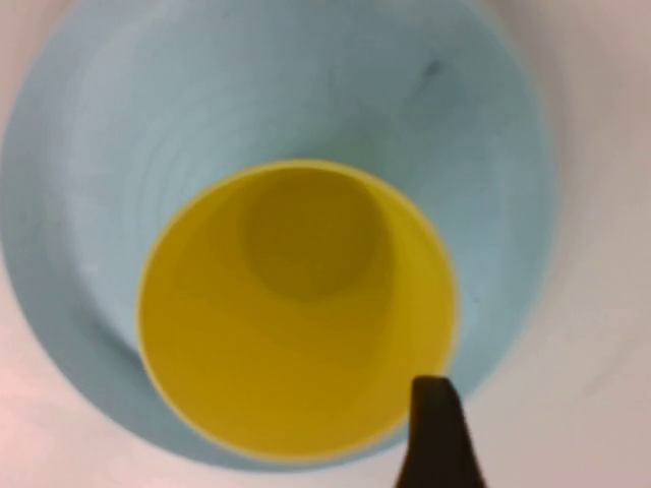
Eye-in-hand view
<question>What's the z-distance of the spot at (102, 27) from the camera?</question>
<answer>213 mm</answer>
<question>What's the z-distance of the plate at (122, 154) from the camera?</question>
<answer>229 mm</answer>
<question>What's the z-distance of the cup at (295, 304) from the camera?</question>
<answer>239 mm</answer>
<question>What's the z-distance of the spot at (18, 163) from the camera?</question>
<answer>225 mm</answer>
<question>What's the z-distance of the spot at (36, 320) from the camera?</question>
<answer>246 mm</answer>
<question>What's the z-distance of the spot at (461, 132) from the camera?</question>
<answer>222 mm</answer>
